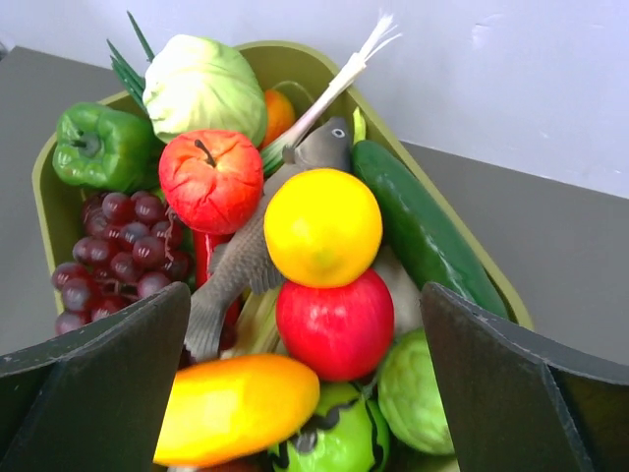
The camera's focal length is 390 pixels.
If the camera image were mistakenly flipped horizontally, would the green pepper near column 108, row 149 appear to the right or left of the gripper? Answer in JSON. -> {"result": "right"}
Seen from the camera, which direction should I sweep my arm to get from the cucumber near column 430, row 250 over to the green pepper near column 108, row 149: right or left? Answer in JSON. -> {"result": "left"}
Would you be wrong to say the cucumber is in neither the centre nor the left of the picture? Answer in JSON. -> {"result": "no"}
